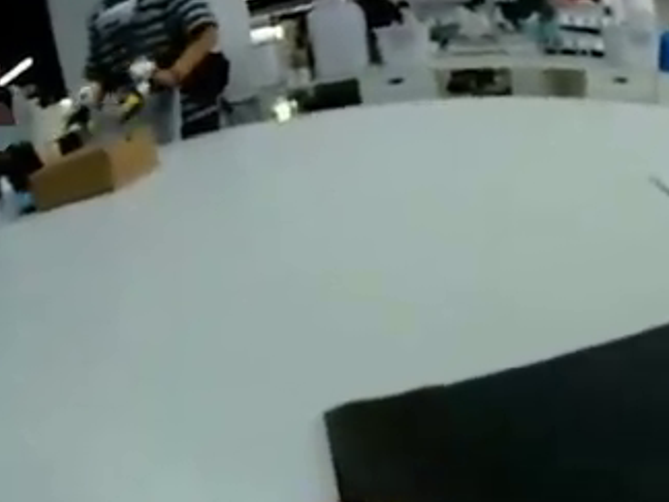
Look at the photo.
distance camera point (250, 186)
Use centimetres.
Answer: 56.7
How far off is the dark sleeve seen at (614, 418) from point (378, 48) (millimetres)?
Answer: 2377
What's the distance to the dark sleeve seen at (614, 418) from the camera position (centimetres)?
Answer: 14.7
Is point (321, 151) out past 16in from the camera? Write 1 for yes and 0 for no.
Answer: 1
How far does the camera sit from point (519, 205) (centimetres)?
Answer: 35.5
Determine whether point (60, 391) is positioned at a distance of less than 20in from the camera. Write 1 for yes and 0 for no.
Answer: 1
